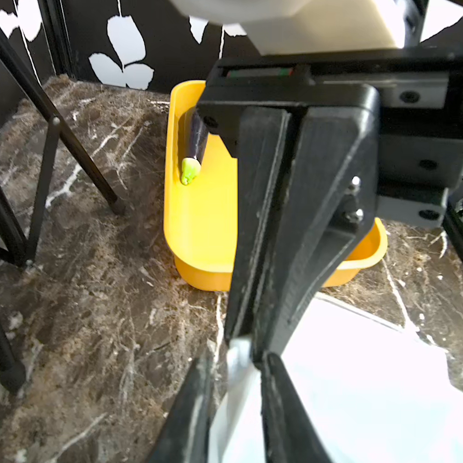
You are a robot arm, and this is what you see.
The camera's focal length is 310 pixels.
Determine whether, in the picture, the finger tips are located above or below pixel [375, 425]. Above
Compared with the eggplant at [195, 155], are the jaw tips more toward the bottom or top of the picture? Bottom
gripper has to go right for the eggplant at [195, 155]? No
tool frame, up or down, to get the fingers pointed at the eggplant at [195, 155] down
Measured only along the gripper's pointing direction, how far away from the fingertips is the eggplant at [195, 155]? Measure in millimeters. 383
